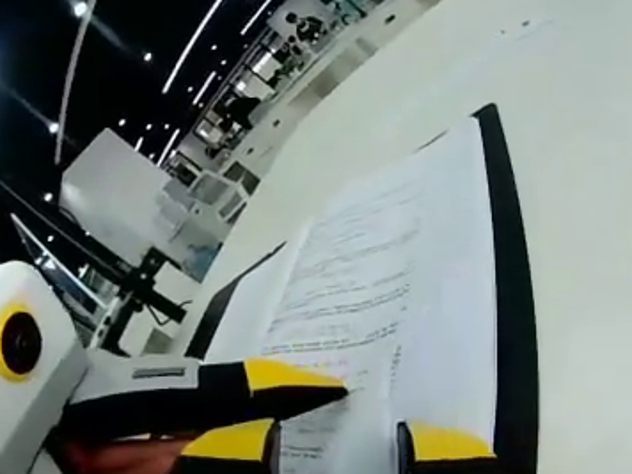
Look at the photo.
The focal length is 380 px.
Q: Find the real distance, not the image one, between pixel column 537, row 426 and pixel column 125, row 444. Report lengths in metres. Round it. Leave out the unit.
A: 0.18
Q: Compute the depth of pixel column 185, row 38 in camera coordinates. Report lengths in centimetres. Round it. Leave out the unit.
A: 466
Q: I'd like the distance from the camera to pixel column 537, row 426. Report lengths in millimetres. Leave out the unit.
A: 94
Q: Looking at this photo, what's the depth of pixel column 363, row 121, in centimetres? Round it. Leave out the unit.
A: 52
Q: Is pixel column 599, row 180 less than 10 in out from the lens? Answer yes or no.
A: yes
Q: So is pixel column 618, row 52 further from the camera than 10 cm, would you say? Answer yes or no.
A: yes
